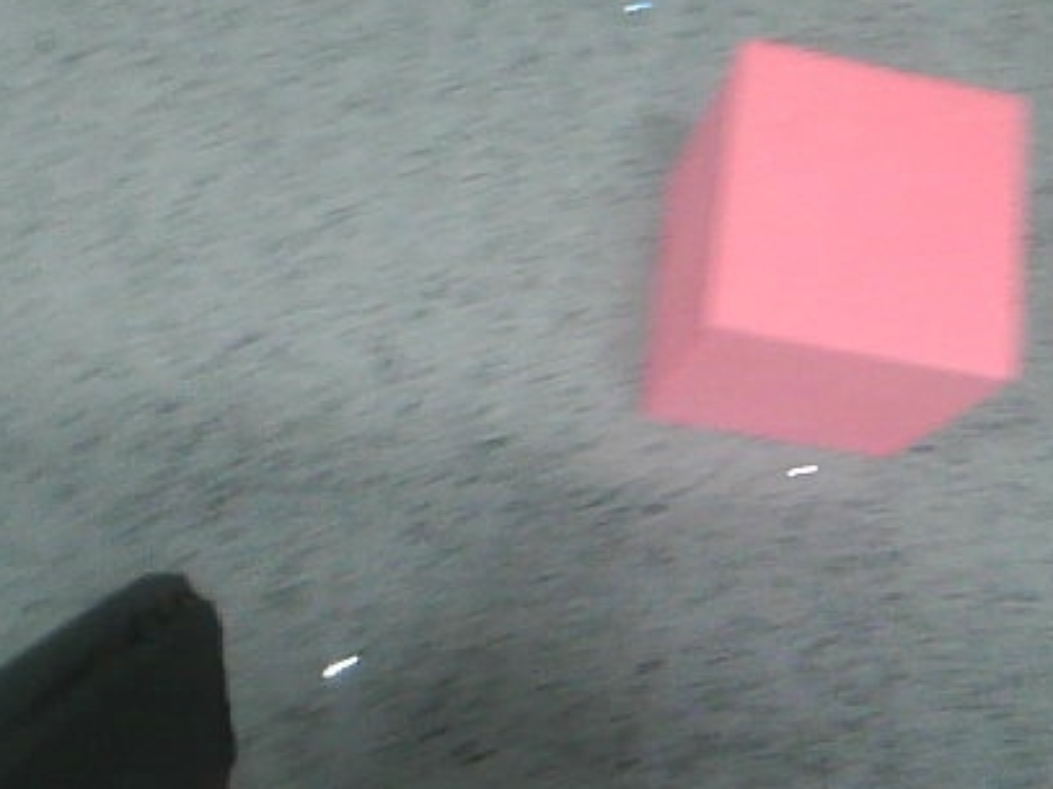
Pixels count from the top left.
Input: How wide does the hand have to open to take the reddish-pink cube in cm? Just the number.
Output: 7.9
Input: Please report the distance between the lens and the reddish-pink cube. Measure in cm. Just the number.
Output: 23.9
